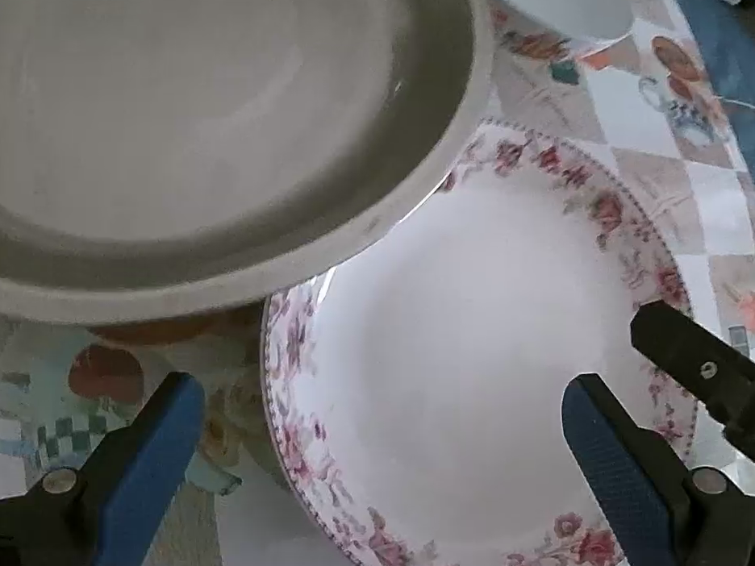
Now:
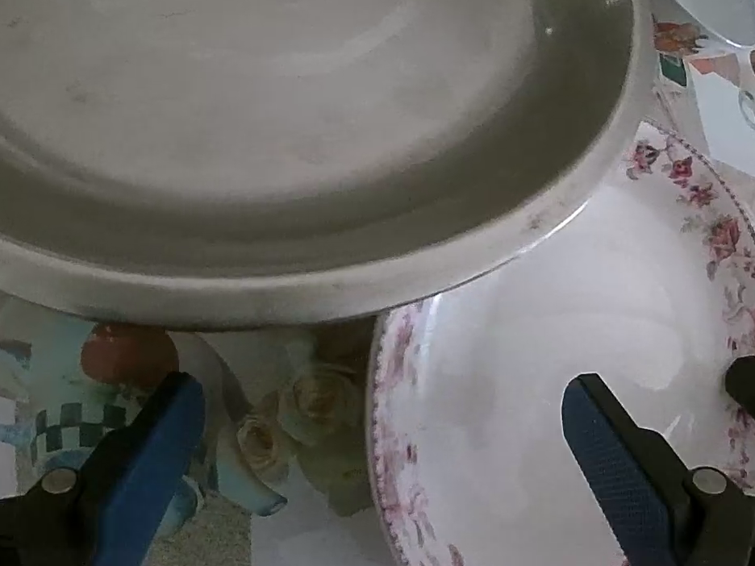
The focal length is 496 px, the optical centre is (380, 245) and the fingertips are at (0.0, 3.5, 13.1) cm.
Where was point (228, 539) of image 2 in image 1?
[198, 518]
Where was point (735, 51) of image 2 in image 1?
[619, 44]
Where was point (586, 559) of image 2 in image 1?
[518, 517]
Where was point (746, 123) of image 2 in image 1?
[649, 107]
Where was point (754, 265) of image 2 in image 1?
[644, 230]
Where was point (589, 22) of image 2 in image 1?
[440, 52]
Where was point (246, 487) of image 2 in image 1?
[206, 472]
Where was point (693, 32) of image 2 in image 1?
[553, 39]
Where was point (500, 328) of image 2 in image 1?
[399, 322]
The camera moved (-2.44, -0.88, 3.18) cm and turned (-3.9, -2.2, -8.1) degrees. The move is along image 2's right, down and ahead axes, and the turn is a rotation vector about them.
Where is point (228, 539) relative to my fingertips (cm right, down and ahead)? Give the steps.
Same point in image 1: (198, 518)
Lens distortion: noticeable, but triangulation still works here
With the camera's turn undone = (198, 518) rotated by (3.9, 2.2, 8.1) degrees = (192, 447)
Disparity in y = 447 − 539 = -92 px
Pixels from centre = 447 − 245 = 202 px
Depth = (focal length × move down − pixels from centre × move ahead) ÷ disparity = (496 × (-0.88) − 202 × 3.18) ÷ (-92) = (-436.48 − 642.36) ÷ (-92) = -1078.84 ÷ (-92) = 11.7 cm
Right of the camera ≈ -4.3 cm
Down from the camera ≈ 8.3 cm
Offset = (right, down, depth) − fingertips = (-4.3, 8.3, 11.7) − (0.0, 3.5, 13.1) = (-4.3, 4.8, -1.4) cm
Between the fingers? no
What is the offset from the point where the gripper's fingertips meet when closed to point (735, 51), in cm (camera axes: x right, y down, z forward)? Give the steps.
Same point in image 1: (619, 44)
Lens distortion: too large to triangulate
Estimated depth ≈ 15.1 cm
Right of the camera ≈ 14.4 cm
Down from the camera ≈ -7.9 cm
Offset = (right, down, depth) − fingertips = (14.4, -7.9, 15.1) − (0.0, 3.5, 13.1) = (14.4, -11.4, 2.0) cm
Between the fingers? no
